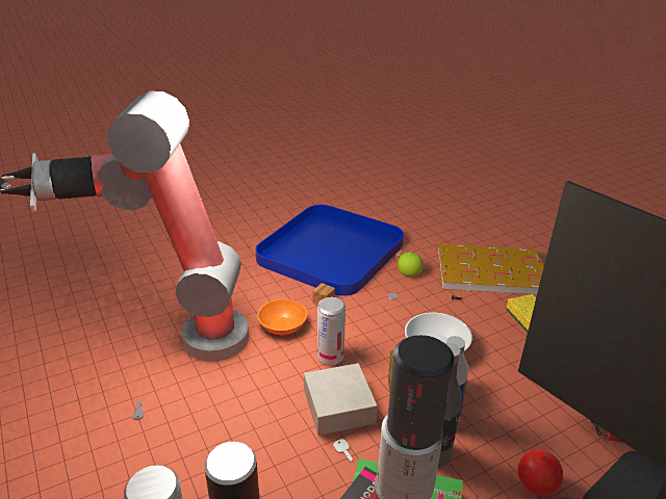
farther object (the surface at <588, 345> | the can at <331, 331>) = the can at <331, 331>
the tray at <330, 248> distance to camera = 153.3 centimetres
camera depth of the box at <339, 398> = 104.7 centimetres
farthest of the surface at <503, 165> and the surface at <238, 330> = the surface at <503, 165>
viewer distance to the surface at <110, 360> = 118.4 centimetres
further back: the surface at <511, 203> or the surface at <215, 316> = the surface at <511, 203>
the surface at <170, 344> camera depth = 122.5 centimetres
